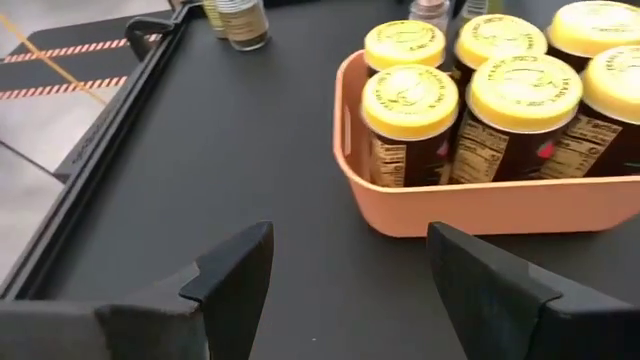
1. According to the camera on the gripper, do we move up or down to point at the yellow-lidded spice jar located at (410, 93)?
Up
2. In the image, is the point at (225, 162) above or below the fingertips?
Above
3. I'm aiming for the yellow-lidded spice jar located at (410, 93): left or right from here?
Right
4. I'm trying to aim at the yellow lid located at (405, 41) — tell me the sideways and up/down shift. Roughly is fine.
4 cm right and 7 cm up
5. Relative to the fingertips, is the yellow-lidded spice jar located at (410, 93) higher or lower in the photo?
Higher
